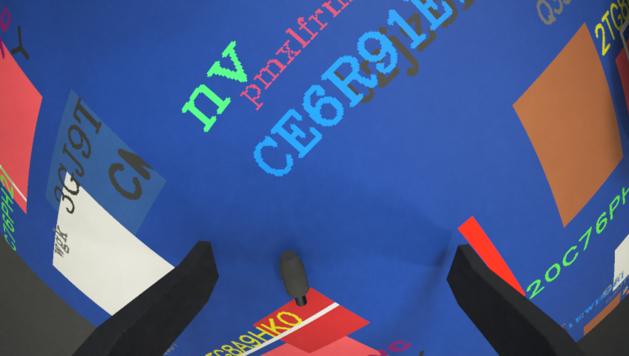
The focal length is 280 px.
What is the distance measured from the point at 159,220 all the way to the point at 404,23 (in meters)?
0.132

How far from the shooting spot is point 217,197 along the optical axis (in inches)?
4.30

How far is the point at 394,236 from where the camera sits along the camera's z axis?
0.379 ft

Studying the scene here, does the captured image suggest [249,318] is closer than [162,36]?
No

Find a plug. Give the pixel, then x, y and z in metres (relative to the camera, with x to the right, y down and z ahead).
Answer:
(294,277), at (-0.009, 0.042, 0.112)

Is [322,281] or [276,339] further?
[276,339]

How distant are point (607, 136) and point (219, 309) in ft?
0.802

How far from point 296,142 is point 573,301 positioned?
10.67 inches

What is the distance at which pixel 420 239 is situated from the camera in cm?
11.6

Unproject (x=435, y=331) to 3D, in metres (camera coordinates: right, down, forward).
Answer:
(0.079, 0.100, 0.149)

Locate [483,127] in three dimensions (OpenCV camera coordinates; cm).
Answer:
(6.7, -2.0, 9.3)

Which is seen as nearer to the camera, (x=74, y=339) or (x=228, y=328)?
(x=228, y=328)

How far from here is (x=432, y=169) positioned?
102 millimetres

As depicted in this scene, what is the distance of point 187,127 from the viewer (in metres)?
0.097

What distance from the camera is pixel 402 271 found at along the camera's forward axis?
0.408 feet

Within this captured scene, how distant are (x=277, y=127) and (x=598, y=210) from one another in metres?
0.201

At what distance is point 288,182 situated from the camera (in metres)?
0.105

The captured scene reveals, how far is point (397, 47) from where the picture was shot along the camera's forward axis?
8.3 cm
